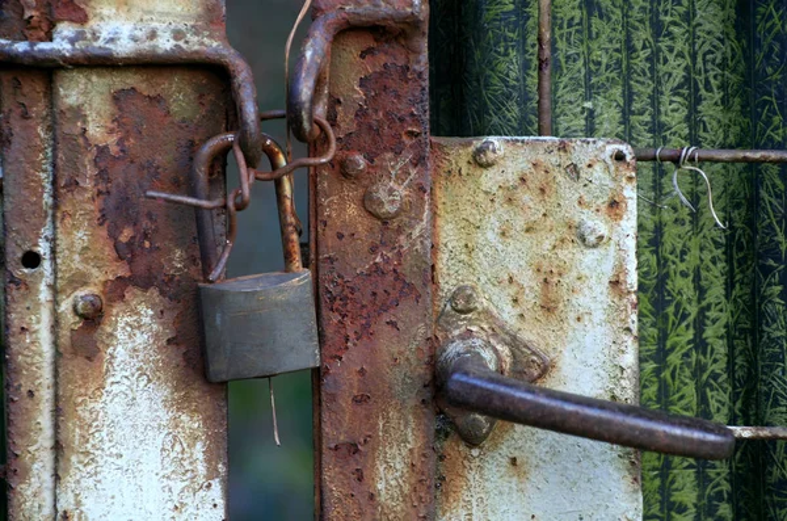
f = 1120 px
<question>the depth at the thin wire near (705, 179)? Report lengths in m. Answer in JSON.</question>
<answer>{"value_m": 0.507}</answer>
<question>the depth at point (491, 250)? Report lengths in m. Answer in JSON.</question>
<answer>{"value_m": 0.465}</answer>
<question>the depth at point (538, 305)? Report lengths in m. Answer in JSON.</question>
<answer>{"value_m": 0.465}</answer>
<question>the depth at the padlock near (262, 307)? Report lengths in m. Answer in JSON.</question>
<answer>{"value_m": 0.422}</answer>
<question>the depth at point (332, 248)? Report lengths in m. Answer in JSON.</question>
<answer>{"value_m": 0.445}</answer>
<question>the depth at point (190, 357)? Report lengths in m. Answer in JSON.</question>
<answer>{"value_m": 0.438}</answer>
